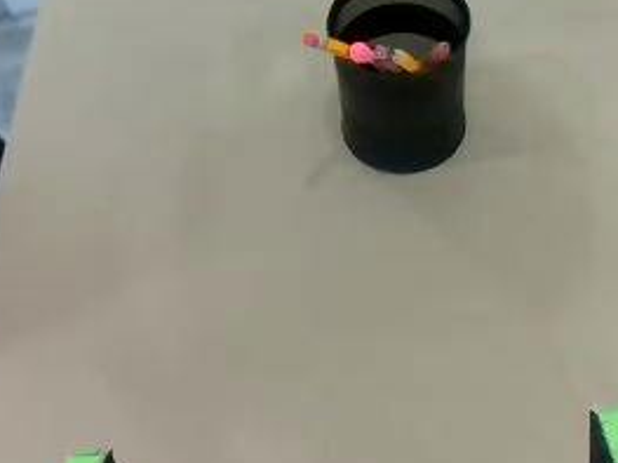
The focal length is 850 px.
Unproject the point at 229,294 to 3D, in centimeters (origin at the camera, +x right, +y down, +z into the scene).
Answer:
(-4.8, 3.8, 51.2)

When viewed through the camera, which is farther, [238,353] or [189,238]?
[189,238]

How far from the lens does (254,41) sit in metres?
0.61

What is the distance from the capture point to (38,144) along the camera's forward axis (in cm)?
58.8

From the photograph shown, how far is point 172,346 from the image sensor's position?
50.0cm

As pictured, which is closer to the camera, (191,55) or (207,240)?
(207,240)

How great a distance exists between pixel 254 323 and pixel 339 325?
0.05m

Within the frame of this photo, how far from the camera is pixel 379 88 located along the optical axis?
463 millimetres

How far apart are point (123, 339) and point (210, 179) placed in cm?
12.0

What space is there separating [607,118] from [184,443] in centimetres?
33.9

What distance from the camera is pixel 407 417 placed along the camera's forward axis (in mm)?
461

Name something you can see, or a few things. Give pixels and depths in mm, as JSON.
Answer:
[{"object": "holder", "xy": [400, 78], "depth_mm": 453}]

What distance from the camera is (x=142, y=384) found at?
49.1 centimetres

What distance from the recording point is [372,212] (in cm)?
52.7

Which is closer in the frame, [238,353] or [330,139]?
[238,353]

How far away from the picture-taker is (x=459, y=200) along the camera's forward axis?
52.3cm

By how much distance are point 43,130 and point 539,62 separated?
0.36m

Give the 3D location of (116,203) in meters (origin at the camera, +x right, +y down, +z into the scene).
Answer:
(-0.128, -0.018, 0.555)
